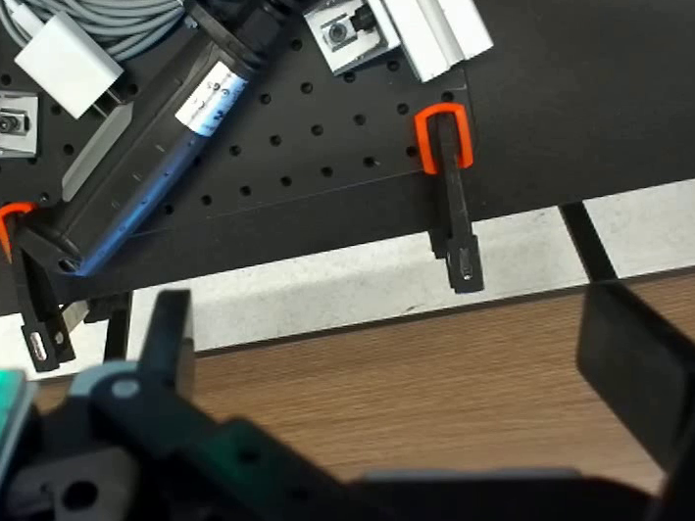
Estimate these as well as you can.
Is distance camera to the surface at (101,314) smaller than 90 centimetres?
a) No b) Yes

b)

Is distance camera to the surface at (283,28) smaller than 20 centimetres?
a) Yes b) No

b)

Is distance camera to the surface at (105,184) smaller than 20 centimetres?
a) Yes b) No

b)

Is distance camera to the surface at (97,69) smaller than 70 centimetres?
a) Yes b) No

a)

